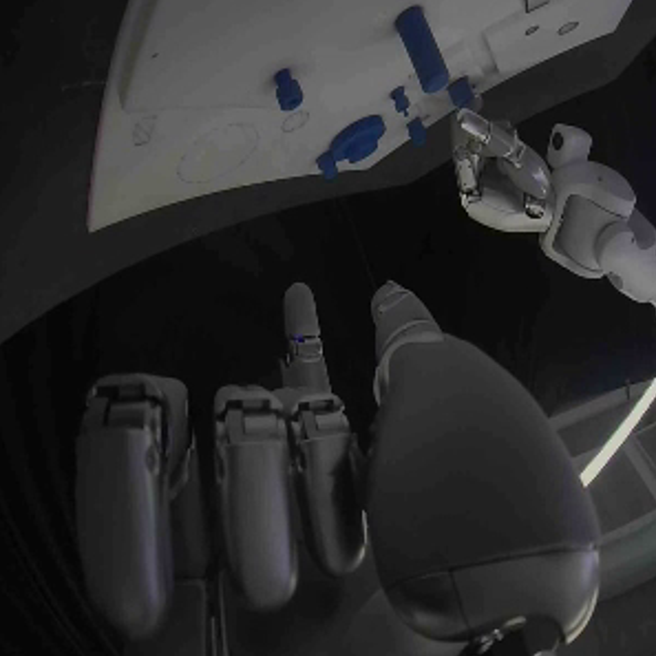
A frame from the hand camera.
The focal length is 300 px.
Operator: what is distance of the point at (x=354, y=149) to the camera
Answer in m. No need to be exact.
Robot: 0.32
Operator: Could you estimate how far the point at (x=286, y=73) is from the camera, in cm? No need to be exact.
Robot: 15
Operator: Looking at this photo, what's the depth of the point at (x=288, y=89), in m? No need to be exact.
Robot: 0.15
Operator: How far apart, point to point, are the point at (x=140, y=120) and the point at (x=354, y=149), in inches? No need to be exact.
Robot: 9
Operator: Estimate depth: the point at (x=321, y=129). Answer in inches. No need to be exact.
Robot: 11
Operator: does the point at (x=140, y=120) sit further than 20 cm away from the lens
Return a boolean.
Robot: False
